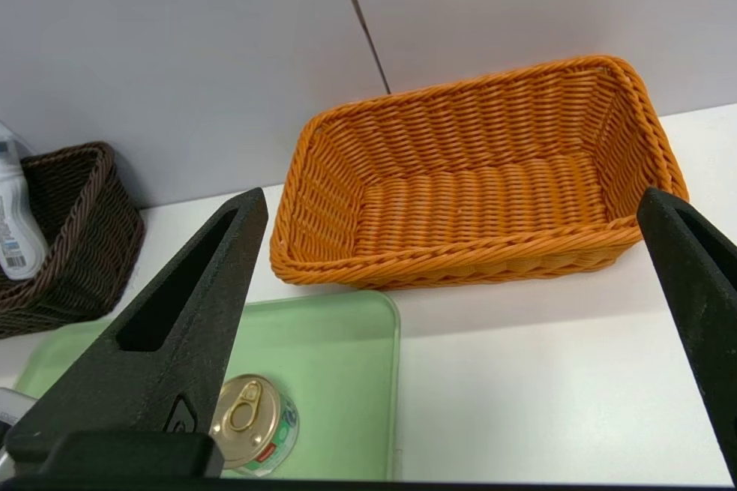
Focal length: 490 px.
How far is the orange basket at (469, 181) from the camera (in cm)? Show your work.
True size ≈ 18.2 cm
Opposite edges: (454, 83), (488, 282)
Size in the image = √((488 - 454)² + (282 - 83)²) = 202 px
Depth = focal length · true size / size in the image = 490 · 18.2 / 202 = 44.1 cm
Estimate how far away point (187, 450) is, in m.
0.06
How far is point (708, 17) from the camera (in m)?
0.40
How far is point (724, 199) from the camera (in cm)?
40.3
